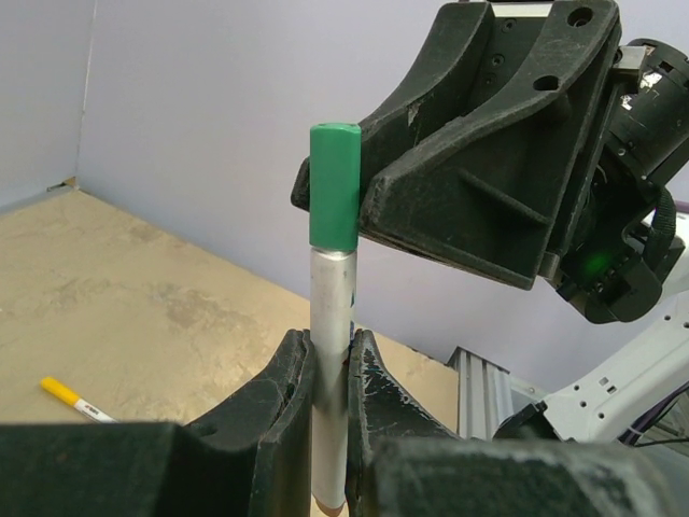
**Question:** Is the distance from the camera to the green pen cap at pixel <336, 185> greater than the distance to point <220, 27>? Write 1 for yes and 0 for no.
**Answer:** 0

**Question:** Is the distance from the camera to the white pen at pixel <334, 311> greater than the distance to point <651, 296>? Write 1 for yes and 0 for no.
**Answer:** 0

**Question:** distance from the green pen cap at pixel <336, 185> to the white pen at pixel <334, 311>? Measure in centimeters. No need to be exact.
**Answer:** About 3 centimeters apart.

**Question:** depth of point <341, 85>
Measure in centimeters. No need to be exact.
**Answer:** Roughly 66 centimeters.

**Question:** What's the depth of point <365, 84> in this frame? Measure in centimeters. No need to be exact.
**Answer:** Looks like 65 centimeters.

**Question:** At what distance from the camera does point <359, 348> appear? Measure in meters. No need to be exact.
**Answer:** 0.12 meters from the camera.

